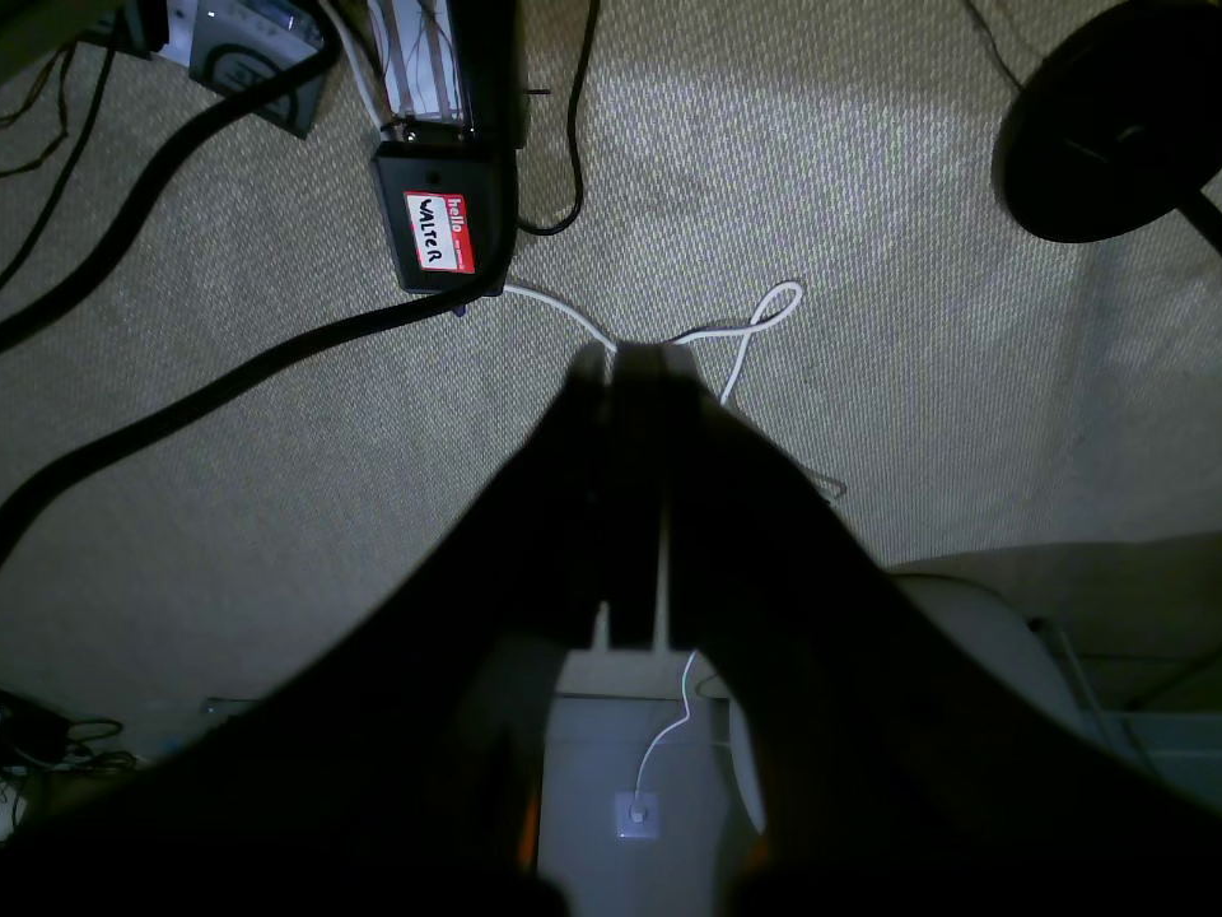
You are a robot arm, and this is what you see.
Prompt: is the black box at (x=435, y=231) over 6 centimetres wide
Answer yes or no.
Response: Yes.

